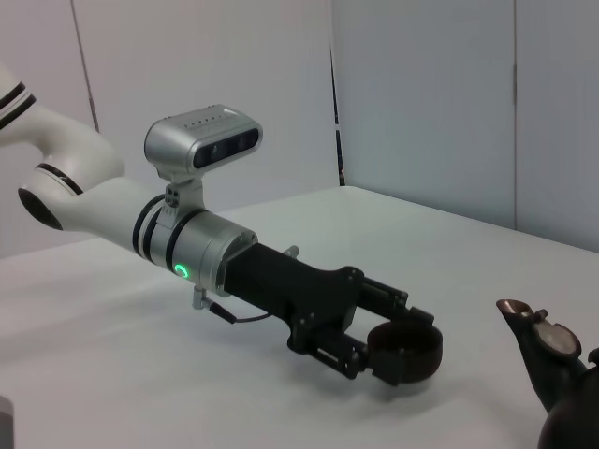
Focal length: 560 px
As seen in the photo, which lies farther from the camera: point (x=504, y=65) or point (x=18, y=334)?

point (x=504, y=65)

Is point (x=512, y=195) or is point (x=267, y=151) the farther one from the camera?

point (x=267, y=151)

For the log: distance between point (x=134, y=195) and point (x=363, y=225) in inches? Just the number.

16

